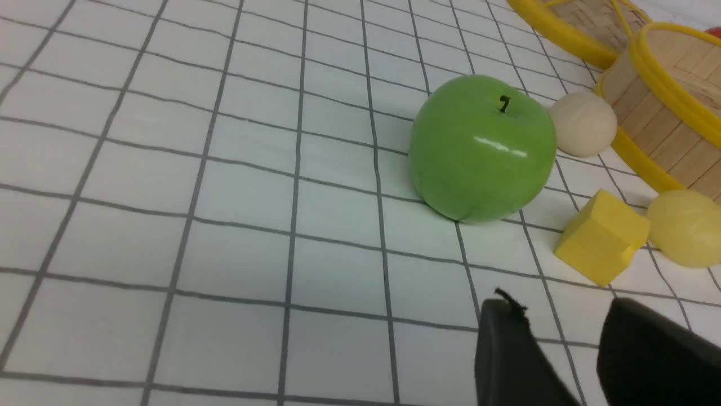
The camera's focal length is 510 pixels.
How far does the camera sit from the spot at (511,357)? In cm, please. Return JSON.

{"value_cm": 9.1}

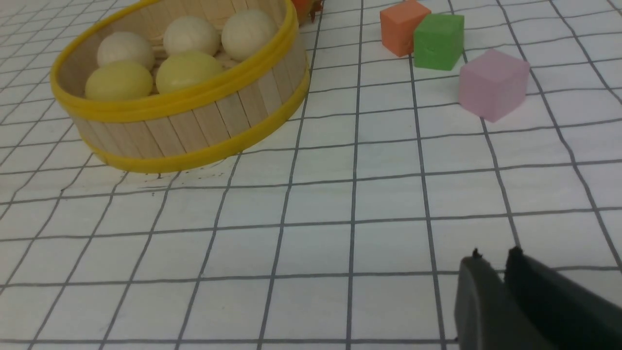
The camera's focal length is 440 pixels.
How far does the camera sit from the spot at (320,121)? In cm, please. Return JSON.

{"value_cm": 36.3}

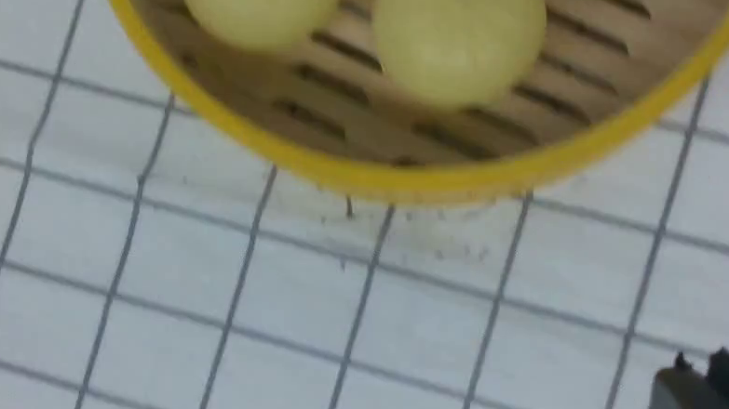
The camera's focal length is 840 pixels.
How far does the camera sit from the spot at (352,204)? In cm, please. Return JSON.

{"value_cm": 32.6}

